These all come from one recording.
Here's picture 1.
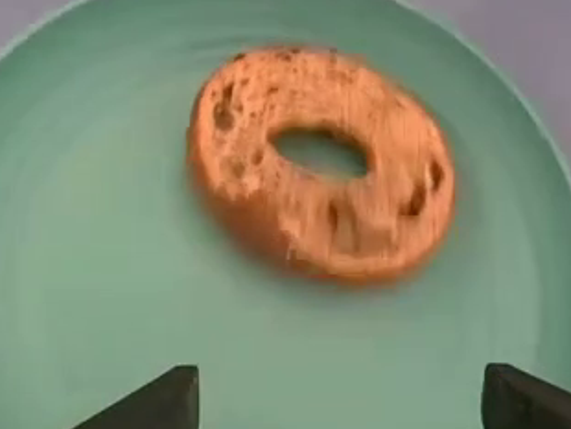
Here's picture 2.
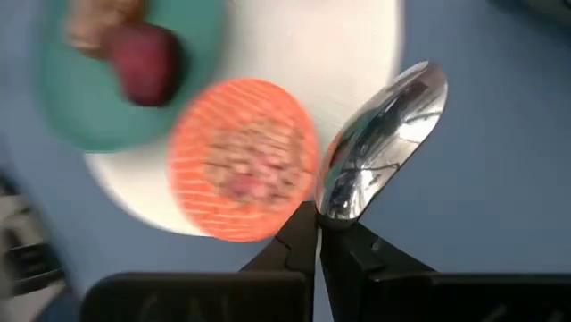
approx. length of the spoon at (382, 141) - 5 centimetres
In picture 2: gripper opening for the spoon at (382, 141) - 2 centimetres
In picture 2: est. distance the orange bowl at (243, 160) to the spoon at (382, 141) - 14 centimetres
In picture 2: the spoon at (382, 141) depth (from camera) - 8 centimetres
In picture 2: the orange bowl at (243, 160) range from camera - 21 centimetres
